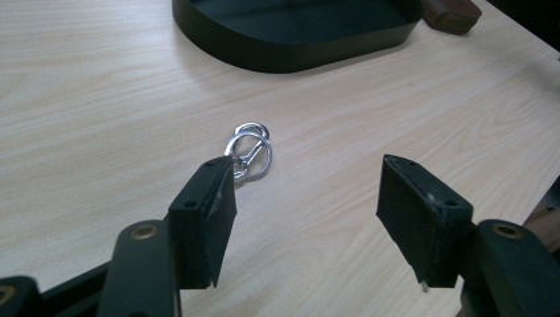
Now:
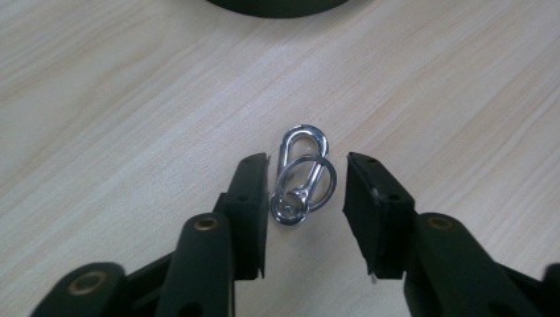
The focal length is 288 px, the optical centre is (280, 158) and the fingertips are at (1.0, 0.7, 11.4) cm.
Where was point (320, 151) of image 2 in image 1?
[264, 137]
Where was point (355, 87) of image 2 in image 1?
[294, 115]
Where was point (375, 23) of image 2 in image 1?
[312, 86]
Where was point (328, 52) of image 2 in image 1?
[278, 93]
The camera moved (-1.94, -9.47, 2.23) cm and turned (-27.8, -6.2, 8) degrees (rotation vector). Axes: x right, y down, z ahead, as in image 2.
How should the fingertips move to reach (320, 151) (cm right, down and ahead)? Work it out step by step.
In image 1: (264, 137)
Lens distortion: small
Without the rotation = (264, 137) rotated by (27.8, 6.2, -8) degrees = (281, -21)
Disparity in y = -21 − 151 = -172 px
Pixels from centre = -21 − 158 = -179 px
Depth = (focal length × move down − pixels from centre × move ahead) / disparity = (288 × (-9.47) − (-179) × 2.23) / (-172) = (-2727.36 − (-399.17)) / (-172) = -2328.19 / (-172) = 13.5 cm
Right of the camera = (x − centre x) × depth / focal length = (320 − 280) × 13.5 / 288 = 1.9 cm
Down from the camera = (y − centre y) × depth / focal length = (151 − 158) × 13.5 / 288 = -0.3 cm
Offset = (right, down, depth) − fingertips = (1.9, -0.3, 13.5) − (1.0, 0.7, 11.4) = (0.9, -1.0, 2.1) cm
Would closing now pinch that exact spot? no
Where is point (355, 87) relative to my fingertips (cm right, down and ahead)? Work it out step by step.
In image 1: (294, 115)
Lens distortion: small
Without the rotation = (294, 115) rotated by (27.8, 6.2, -8) degrees = (314, -59)
Disparity in y = -59 − 87 = -146 px
Pixels from centre = -59 − 158 = -217 px
Depth = (focal length × move down − pixels from centre × move ahead) / disparity = (288 × (-9.47) − (-217) × 2.23) / (-146) = (-2727.36 − (-483.91)) / (-146) = -2243.45 / (-146) = 15.4 cm
Right of the camera = (x − centre x) × depth / focal length = (355 − 280) × 15.4 / 288 = 4.0 cm
Down from the camera = (y − centre y) × depth / focal length = (87 − 158) × 15.4 / 288 = -3.8 cm
Offset = (right, down, depth) − fingertips = (4.0, -3.8, 15.4) − (1.0, 0.7, 11.4) = (3.0, -4.5, 4.0) cm
Would closing now pinch that exact spot? no
